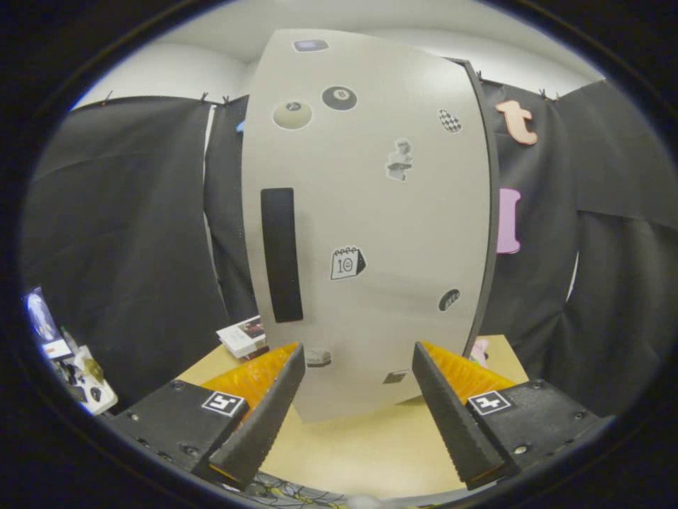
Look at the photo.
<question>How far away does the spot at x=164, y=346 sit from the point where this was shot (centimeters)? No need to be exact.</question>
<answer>78 cm</answer>
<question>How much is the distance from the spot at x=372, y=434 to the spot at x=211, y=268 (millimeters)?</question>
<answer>1028 mm</answer>
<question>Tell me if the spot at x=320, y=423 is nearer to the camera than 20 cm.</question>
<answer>Nope</answer>
